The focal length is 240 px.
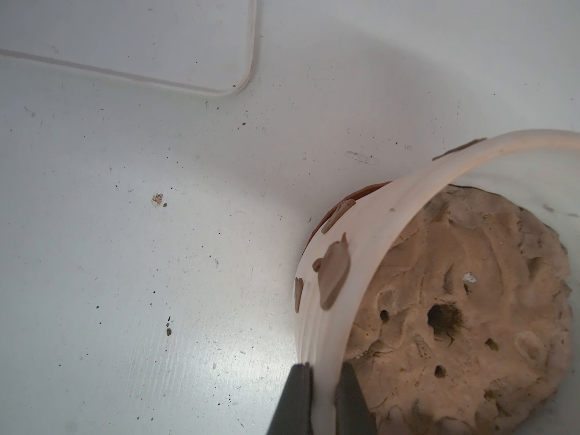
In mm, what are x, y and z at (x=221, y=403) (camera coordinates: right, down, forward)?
(-62, 160, 219)

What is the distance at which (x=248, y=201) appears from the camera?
8.75 inches

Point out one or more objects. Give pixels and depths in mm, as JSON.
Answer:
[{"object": "white board", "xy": [126, 37], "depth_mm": 218}]

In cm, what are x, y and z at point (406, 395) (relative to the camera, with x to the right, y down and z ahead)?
(6.6, 9.5, 13.0)

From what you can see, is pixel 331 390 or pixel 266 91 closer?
pixel 331 390

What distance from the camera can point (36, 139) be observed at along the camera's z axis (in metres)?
0.21

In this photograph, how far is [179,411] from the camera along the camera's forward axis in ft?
0.71

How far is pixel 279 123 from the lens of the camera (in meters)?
0.23

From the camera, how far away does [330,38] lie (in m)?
0.24

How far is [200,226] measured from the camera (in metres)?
0.22

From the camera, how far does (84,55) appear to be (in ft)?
0.70

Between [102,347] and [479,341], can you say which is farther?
[102,347]

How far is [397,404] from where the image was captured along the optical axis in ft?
0.42

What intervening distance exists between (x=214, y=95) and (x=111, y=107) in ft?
0.28

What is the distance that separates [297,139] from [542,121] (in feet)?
0.92

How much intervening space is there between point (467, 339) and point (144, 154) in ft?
0.88

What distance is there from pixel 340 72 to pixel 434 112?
0.11 m

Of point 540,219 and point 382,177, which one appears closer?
point 540,219
